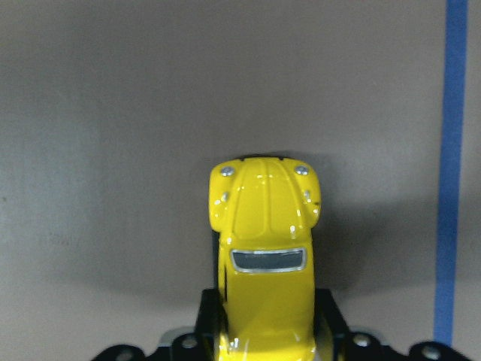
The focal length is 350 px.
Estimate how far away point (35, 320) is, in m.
0.18
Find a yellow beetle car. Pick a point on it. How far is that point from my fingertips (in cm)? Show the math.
Where the fingertips would meet: pixel (269, 306), depth ≈ 16.0 cm
Yellow beetle car: pixel (264, 198), depth ≈ 14.0 cm
Ahead = object depth - fingertip depth = 14.0 - 16.0 = -2.0 cm
Right of the fingertips ≈ -0.3 cm
Down from the fingertips ≈ -5.1 cm
Total distance = √(ahead² + right² + down²) = √((-2.0)² + (-0.3)² + (-5.1)²) = 5.5 cm
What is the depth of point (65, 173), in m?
0.17
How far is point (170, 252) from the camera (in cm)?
17.4
